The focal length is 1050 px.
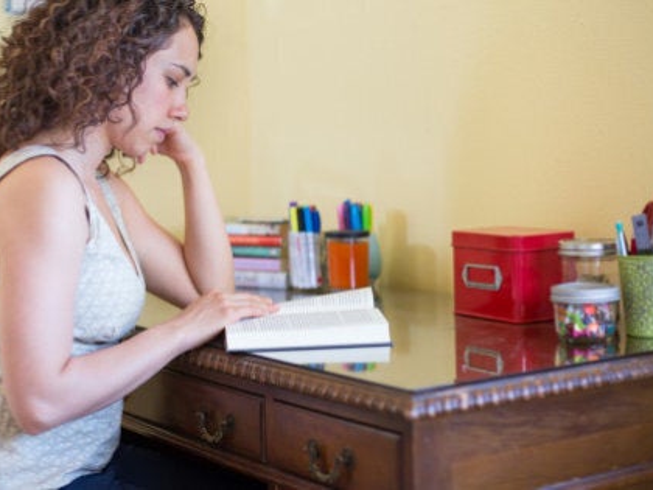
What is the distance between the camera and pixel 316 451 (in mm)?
1241

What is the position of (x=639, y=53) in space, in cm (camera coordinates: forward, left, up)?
(150, -44, 27)

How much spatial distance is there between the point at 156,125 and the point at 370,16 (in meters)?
0.62

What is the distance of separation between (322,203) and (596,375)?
3.35ft

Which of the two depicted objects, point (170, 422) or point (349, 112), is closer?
point (170, 422)

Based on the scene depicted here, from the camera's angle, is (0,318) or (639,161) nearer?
(0,318)

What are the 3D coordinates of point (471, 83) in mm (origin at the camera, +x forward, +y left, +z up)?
(1769, -242, 269)

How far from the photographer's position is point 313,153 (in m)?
2.15

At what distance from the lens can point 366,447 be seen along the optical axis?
3.80 ft

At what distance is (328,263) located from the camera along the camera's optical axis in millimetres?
1875

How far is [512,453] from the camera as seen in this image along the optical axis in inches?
45.6

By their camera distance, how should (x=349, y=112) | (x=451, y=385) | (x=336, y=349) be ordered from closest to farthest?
(x=451, y=385) → (x=336, y=349) → (x=349, y=112)

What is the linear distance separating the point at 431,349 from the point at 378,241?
690mm

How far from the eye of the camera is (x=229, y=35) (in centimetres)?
231

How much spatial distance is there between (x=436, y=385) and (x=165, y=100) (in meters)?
0.63

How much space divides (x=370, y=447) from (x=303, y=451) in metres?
0.14

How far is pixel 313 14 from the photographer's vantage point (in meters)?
2.12

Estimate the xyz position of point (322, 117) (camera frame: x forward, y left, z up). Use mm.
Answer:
(2113, 8, 255)

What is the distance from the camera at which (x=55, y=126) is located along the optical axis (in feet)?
4.75

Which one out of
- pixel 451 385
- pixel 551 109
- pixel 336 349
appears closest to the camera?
pixel 451 385

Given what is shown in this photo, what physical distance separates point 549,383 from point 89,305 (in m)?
0.62

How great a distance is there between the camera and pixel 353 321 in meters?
1.38
